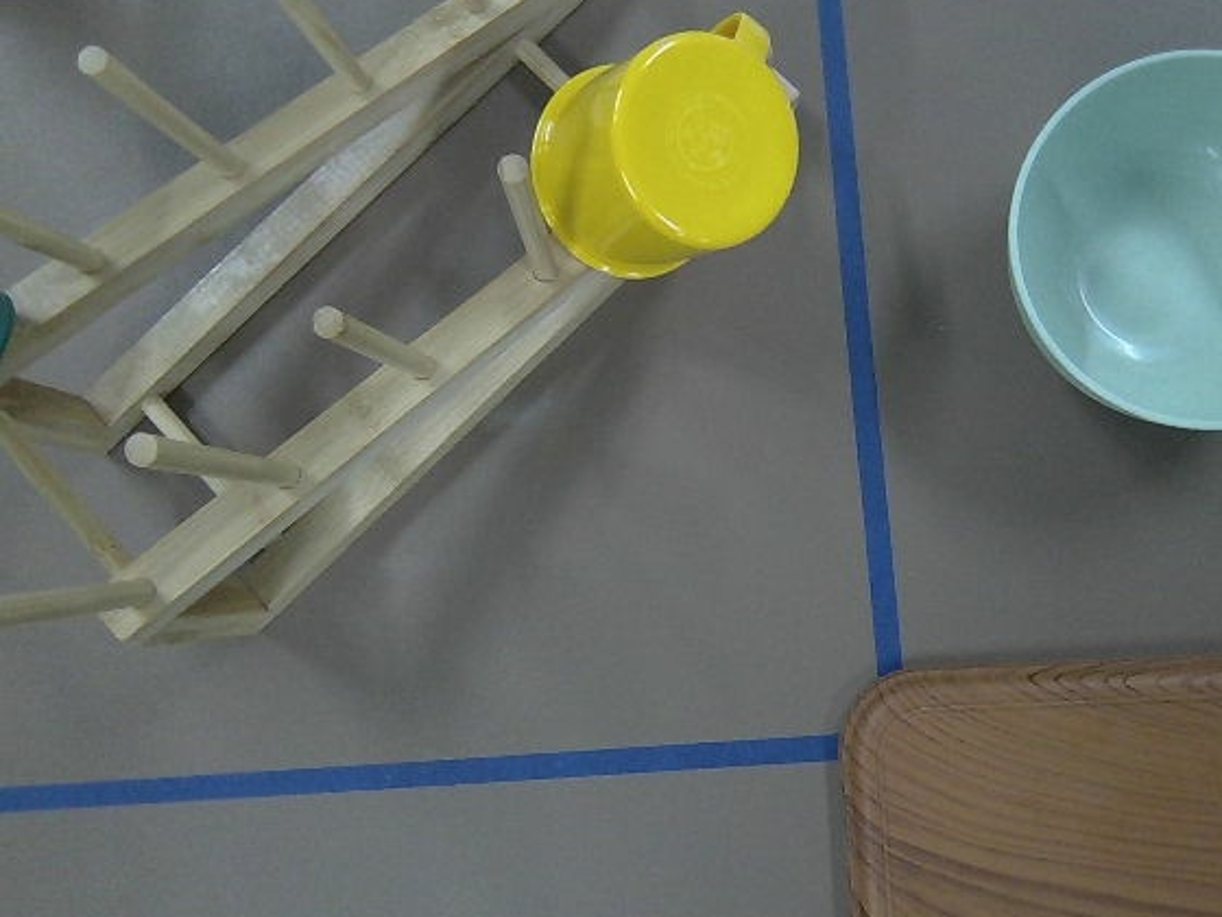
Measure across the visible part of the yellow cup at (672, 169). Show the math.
True size ~ 6.2 cm
Edge pixels: (629, 60), (705, 253)
Size in the image = sqrt((705 - 629)**2 + (253 - 60)**2) = 207 px
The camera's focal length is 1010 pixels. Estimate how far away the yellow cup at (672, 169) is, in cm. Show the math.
Depth = focal length * true size / size in the image = 1010 * 6.2 / 207 = 30.3 cm
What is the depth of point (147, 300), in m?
0.43
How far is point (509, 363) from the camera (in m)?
0.41
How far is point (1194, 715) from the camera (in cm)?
38.0
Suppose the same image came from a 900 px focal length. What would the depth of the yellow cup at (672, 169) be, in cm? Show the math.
Depth = focal length * true size / size in the image = 900 * 6.2 / 207 = 27.0 cm
